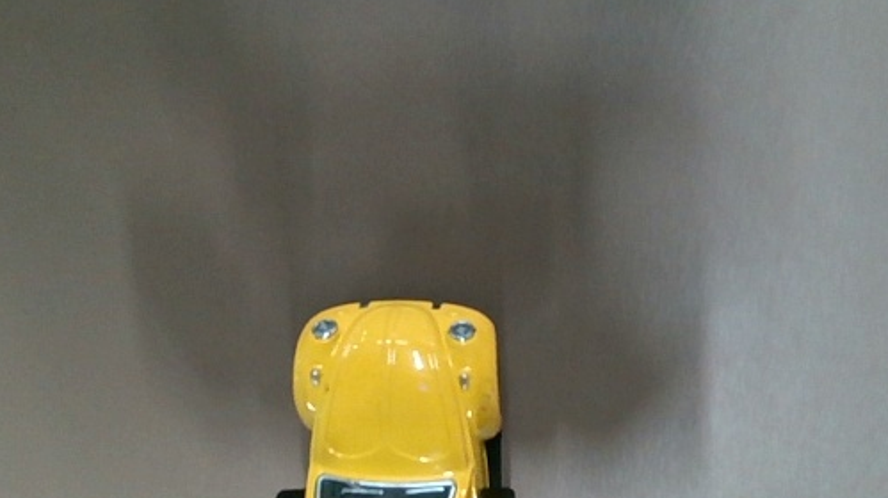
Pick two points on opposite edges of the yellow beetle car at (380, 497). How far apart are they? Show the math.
Actual size: about 3.4 cm
Opposite edges: (306, 497), (477, 497)
Size in the image = 477 - 306 = 171 px
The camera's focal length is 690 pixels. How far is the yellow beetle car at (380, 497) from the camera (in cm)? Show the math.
Depth = focal length * actual size / size in the image = 690 * 3.4 / 171 = 13.7 cm
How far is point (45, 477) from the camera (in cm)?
19.0
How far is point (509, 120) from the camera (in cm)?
15.4
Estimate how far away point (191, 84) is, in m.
0.166
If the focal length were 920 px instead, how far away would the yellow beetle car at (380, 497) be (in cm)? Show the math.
Depth = focal length * actual size / size in the image = 920 * 3.4 / 171 = 18.3 cm
